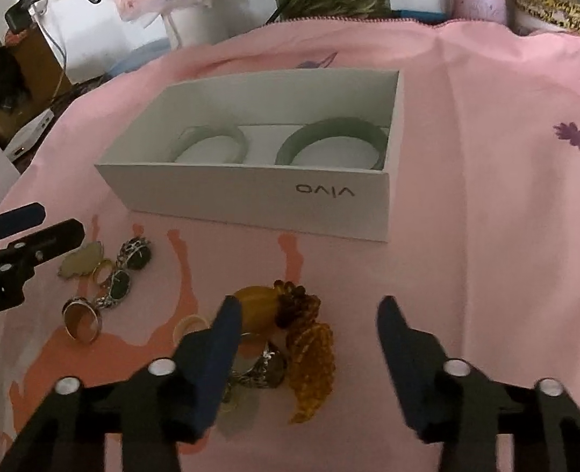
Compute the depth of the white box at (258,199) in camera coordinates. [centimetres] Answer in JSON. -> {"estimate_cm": 16.2}
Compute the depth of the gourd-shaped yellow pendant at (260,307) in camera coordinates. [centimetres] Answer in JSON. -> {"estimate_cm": 14.1}
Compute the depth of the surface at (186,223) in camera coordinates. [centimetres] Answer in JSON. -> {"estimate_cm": 20.1}
